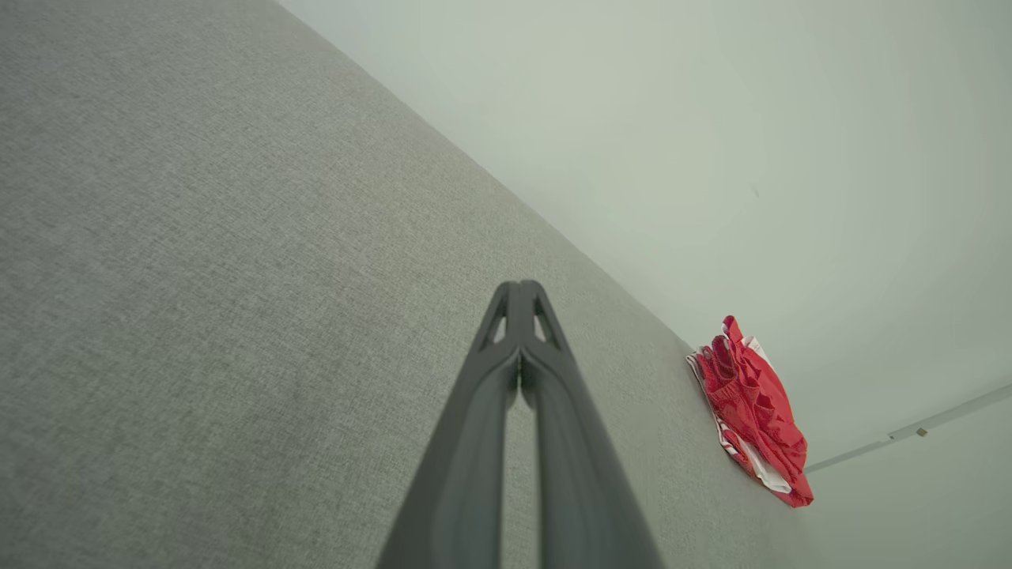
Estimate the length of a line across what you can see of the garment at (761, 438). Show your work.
Physical size ≈ 21.3 cm
Edge pixels: (719, 335), (788, 503)
Apparent size = √((788 - 719)² + (503 - 335)²) = 182 px
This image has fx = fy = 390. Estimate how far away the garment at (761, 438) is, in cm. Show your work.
Depth = focal length · physical size / apparent size = 390 · 21.3 / 182 = 45.6 cm
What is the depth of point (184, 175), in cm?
17.0
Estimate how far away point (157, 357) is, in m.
0.128
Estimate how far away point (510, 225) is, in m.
0.376
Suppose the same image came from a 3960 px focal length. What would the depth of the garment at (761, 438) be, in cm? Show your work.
Depth = focal length · physical size / apparent size = 3960 · 21.3 / 182 = 463.5 cm
